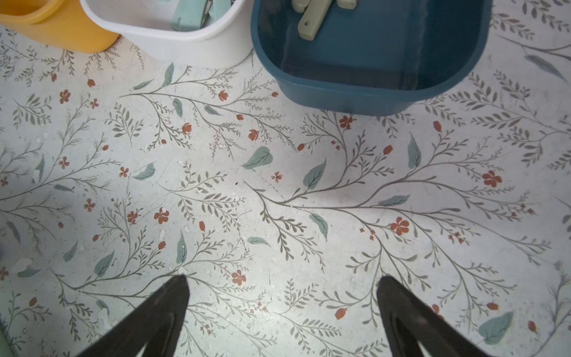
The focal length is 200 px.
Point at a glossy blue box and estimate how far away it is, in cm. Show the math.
Location: (355, 92)
Endpoints: (258, 58), (479, 58)
Apparent size = 479 - 258 = 221 px
Physical size ~ 15.0 cm
Depth = focal length * physical size / apparent size = 200 * 15.0 / 221 = 13.6 cm
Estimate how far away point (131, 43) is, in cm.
24.9
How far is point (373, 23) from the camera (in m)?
0.21
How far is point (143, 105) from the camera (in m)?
0.24
